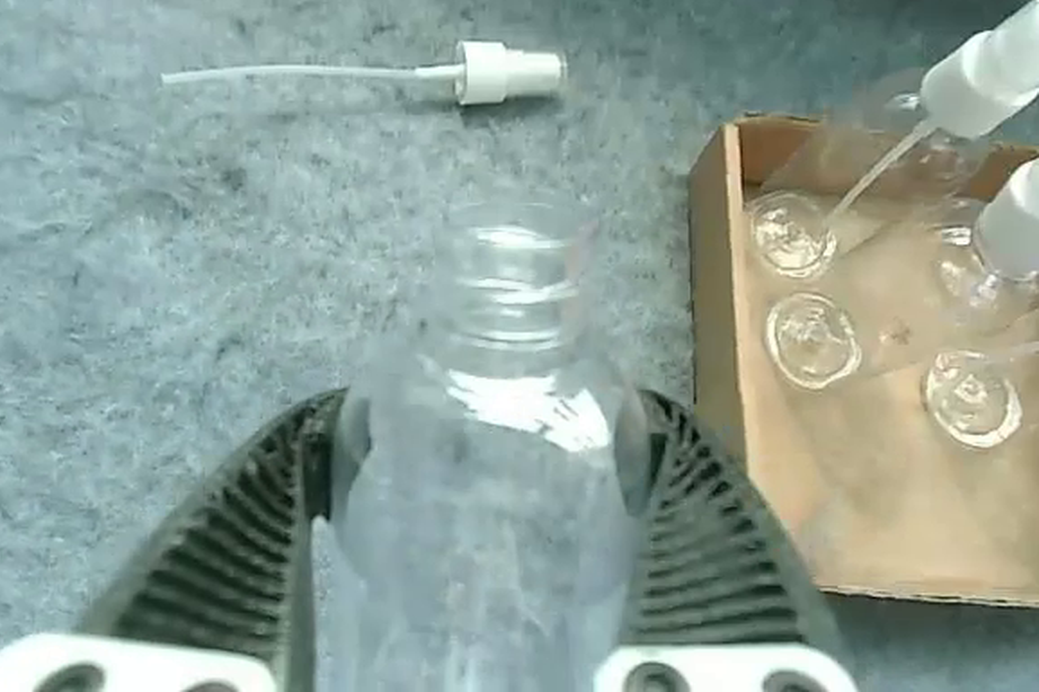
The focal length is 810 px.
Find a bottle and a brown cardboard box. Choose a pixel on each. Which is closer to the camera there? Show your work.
Bottle: pixel (493, 444), depth ~ 10.8 cm
Brown cardboard box: pixel (892, 511), depth ~ 28.2 cm
Comparison: 10.8 < 28.2
Answer: bottle
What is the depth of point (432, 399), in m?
0.111
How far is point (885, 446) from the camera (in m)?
0.290
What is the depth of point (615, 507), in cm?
10.8
